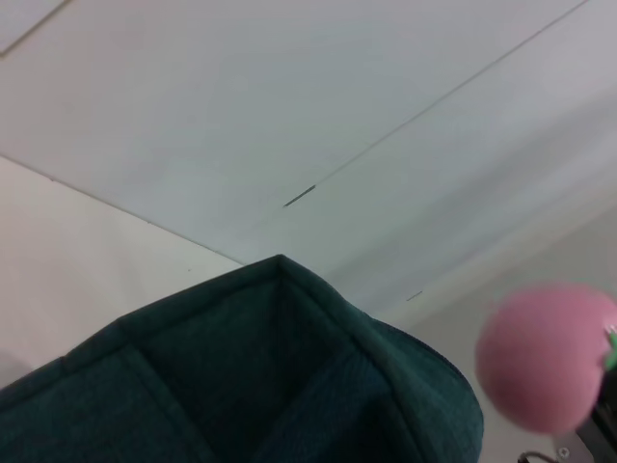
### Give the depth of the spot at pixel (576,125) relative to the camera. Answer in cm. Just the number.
88.6

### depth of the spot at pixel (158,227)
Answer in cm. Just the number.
60.8

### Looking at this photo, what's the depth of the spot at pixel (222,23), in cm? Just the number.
41.8

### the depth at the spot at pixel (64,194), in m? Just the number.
0.485

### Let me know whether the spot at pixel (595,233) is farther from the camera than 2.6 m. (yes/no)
No

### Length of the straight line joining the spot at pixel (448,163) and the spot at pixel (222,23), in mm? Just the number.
458

